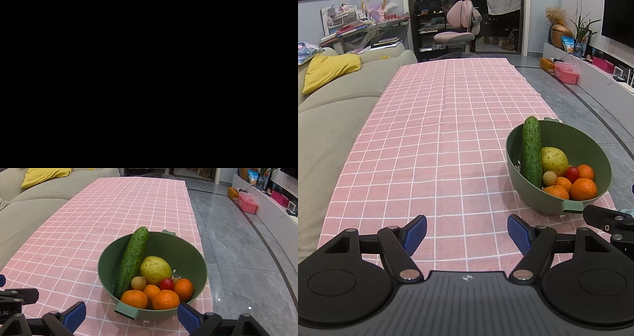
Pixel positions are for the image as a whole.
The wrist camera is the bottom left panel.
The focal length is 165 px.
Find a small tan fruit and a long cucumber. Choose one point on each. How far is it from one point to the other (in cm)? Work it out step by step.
Small tan fruit: pixel (138, 282), depth ≈ 29.1 cm
Long cucumber: pixel (132, 261), depth ≈ 31.1 cm
Offset across the image ≈ 3.9 cm
Depth offset = 31.1 − 29.1 = 2.0 cm
Distance = √(offset across the image² + depth offset²) = √(3.9² + 2.0²) = 4.4 cm
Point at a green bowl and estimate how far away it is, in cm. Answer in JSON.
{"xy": [191, 257], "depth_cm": 32.4}
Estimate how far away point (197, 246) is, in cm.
45.0
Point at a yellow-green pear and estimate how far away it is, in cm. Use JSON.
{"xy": [155, 269], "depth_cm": 30.9}
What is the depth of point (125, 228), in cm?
52.6
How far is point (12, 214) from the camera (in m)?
0.682
